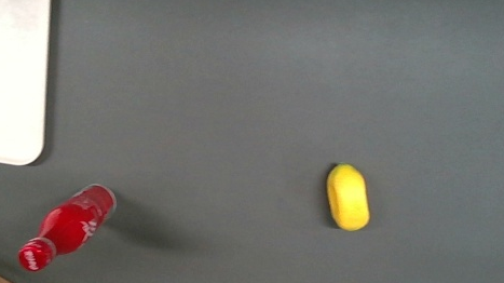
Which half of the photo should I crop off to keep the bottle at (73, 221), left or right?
right
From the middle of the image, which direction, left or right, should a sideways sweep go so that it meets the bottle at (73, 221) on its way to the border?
left
